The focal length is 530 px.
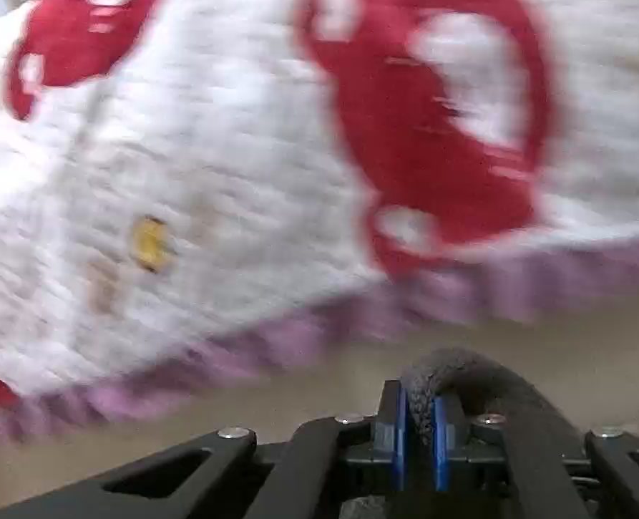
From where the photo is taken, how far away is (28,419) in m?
0.47

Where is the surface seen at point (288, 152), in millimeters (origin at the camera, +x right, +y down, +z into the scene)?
(-24, -78, 392)

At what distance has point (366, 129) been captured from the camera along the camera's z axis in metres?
0.38

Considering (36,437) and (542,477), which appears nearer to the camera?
(542,477)

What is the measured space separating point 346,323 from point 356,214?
85 mm

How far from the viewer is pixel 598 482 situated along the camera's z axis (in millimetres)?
79

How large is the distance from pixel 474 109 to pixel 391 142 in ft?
0.21

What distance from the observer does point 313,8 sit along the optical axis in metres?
0.37

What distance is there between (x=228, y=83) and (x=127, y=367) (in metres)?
0.25

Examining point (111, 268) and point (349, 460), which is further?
point (111, 268)

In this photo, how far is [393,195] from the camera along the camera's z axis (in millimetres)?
381

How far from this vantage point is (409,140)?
369 millimetres

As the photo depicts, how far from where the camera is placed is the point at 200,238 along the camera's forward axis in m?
0.41

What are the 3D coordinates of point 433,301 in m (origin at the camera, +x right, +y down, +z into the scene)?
(0.084, 0.031, 0.390)

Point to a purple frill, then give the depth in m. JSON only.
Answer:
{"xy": [450, 293], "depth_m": 0.381}

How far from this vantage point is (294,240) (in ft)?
1.33

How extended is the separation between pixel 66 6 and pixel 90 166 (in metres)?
0.17

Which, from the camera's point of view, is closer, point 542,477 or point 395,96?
point 542,477
